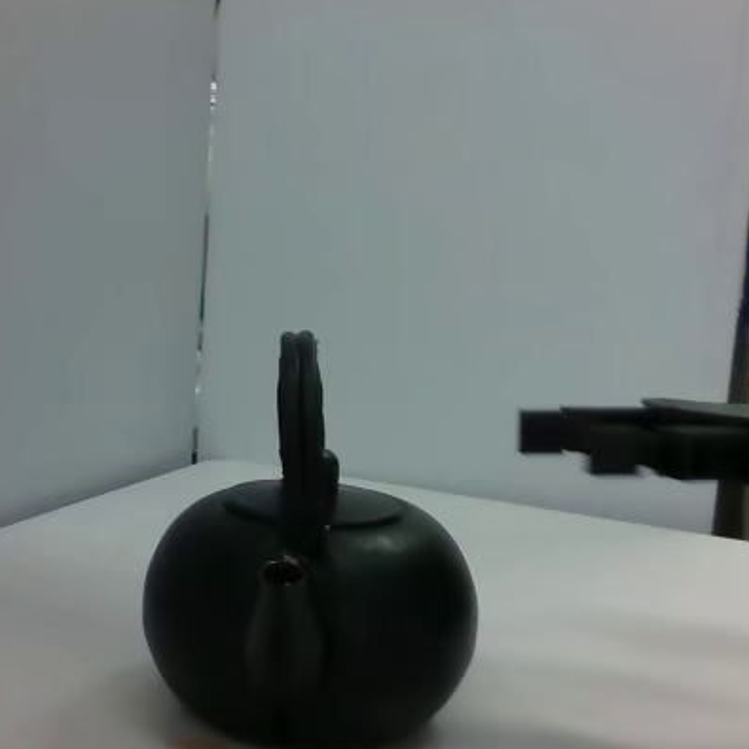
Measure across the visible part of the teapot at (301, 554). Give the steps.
Physical size ≈ 12.0 cm
Edge pixels: (203, 496), (471, 655)
Size in the image = √((471 - 203)² + (655 - 496)²) = 312 px
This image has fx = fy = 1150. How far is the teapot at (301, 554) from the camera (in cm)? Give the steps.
Distance = focal length × physical size / size in the image = 1150 × 12.0 / 312 = 44.2 cm
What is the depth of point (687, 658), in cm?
55.2
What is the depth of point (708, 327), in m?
0.788
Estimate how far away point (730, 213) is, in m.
0.774
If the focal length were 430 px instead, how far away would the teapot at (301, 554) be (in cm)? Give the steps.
Distance = focal length × physical size / size in the image = 430 × 12.0 / 312 = 16.5 cm
